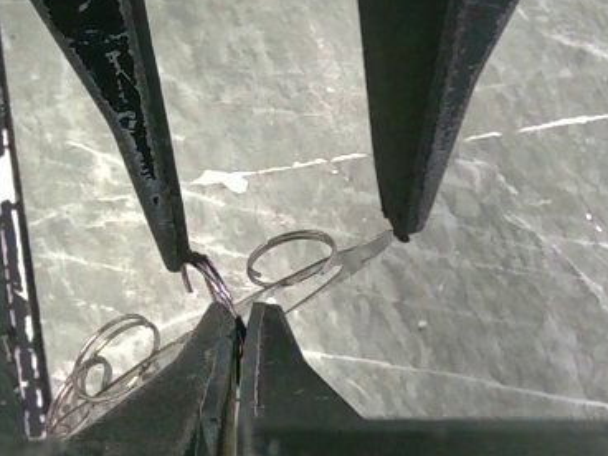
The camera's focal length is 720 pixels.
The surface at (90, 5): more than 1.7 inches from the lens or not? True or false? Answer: True
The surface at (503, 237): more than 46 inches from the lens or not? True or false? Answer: False
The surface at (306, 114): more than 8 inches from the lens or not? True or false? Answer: True
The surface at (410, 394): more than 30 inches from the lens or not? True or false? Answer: False
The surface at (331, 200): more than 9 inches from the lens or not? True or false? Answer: True
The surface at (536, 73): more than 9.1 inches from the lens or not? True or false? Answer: True
